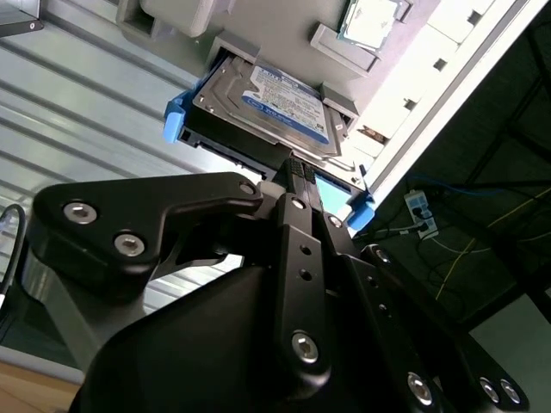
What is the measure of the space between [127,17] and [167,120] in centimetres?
14.6

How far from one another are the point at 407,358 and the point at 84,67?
1.132 feet

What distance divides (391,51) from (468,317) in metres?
1.74

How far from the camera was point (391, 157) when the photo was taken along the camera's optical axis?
0.34 m

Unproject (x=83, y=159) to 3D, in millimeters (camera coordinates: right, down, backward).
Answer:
(-202, -48, -358)

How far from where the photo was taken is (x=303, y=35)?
0.28 m

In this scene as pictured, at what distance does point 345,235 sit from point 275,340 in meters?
0.07

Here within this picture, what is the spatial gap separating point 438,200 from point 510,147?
28.3cm

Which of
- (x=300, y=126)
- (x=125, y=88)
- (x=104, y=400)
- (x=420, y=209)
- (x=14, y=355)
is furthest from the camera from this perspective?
(x=420, y=209)

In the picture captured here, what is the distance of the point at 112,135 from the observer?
34.1cm

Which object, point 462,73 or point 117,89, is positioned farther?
point 117,89

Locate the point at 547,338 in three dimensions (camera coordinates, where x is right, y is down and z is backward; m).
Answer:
(1.080, 0.530, -1.336)

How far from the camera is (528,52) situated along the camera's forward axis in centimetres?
96.9

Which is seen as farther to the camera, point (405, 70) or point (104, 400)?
point (405, 70)

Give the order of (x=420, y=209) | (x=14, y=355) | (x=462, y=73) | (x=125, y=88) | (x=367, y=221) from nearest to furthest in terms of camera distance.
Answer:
(x=367, y=221) < (x=462, y=73) < (x=125, y=88) < (x=14, y=355) < (x=420, y=209)

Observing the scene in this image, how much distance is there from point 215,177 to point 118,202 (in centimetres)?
3.7

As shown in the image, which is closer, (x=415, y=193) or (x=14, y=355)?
(x=14, y=355)

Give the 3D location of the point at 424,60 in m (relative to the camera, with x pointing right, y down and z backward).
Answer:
(0.129, -0.124, -0.290)

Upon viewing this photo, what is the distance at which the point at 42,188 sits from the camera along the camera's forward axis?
380mm

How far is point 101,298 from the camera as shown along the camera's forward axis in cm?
6.9

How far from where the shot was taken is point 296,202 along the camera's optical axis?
126 mm

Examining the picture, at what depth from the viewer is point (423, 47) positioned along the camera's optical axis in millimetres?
284

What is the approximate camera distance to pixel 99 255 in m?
0.07
